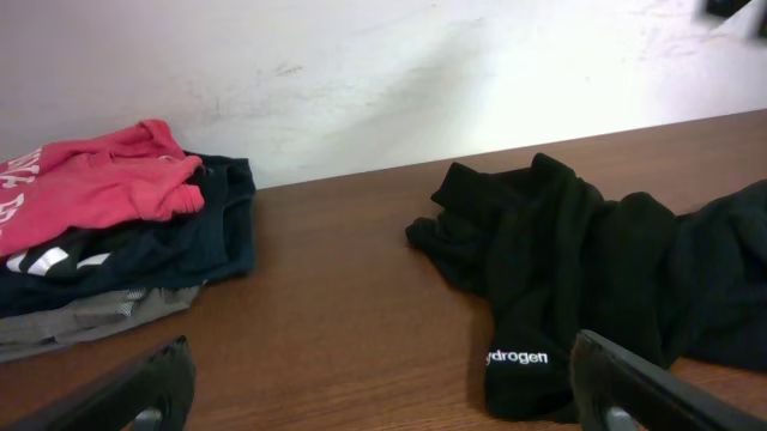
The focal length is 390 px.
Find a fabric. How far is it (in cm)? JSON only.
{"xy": [108, 313], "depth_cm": 34.9}
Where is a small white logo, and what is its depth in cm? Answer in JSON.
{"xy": [501, 357], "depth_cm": 28.5}
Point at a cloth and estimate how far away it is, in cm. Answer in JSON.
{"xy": [94, 183], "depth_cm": 38.0}
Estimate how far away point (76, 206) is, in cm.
35.4
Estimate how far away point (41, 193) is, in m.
0.368
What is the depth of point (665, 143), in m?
0.597
